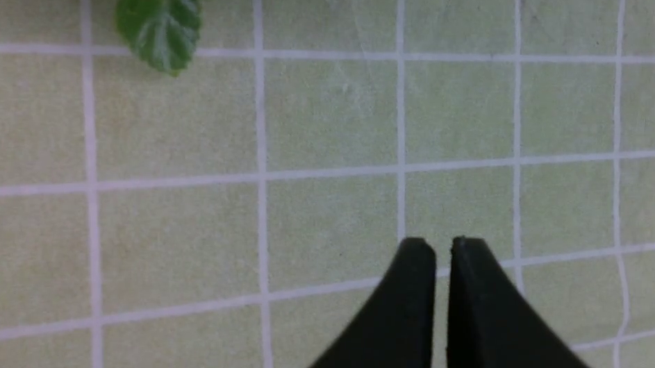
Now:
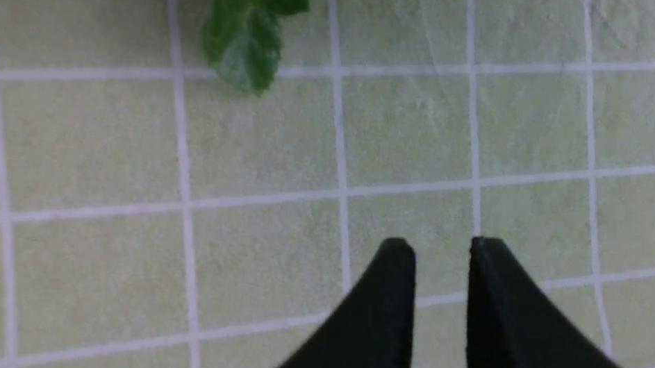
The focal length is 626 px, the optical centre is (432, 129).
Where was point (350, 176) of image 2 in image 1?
[270, 160]
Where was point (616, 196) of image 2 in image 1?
[539, 185]
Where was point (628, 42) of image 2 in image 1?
[555, 35]
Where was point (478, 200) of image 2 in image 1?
[403, 185]
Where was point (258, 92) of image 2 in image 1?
[174, 72]
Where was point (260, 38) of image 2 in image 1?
[179, 17]
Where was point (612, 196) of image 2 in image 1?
[535, 185]
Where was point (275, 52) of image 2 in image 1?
[194, 31]
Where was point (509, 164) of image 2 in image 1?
[435, 151]
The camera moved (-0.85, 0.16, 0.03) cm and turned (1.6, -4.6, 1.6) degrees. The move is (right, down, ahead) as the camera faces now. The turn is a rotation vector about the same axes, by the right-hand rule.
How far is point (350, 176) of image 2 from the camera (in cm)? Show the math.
Same point in image 1: (270, 160)
Lens distortion: small
Corrected for the turn = (270, 160) rotated by (-1.6, 4.6, -1.6) degrees = (324, 181)
Shift in x = 324 − 350 = -26 px
Pixels from centre = 324 − 432 = -108 px
Depth = (focal length × move right − pixels from centre × move ahead) ÷ shift = (626 × (-0.85) − (-108) × 0.03) ÷ (-26) = (-532.1 − (-3.24)) ÷ (-26) = -528.86 ÷ (-26) = 20.3 cm
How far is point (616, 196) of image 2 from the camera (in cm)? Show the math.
Same point in image 1: (539, 185)
Lens distortion: small
Corrected for the turn = (539, 185) rotated by (-1.6, 4.6, -1.6) degrees = (594, 200)
Shift in x = 594 − 616 = -22 px
Pixels from centre = 594 − 432 = 162 px
Depth = (focal length × move right − pixels from centre × move ahead) ÷ shift = (626 × (-0.85) − 162 × 0.03) ÷ (-22) = (-532.1 − 4.86) ÷ (-22) = -536.96 ÷ (-22) = 24.4 cm
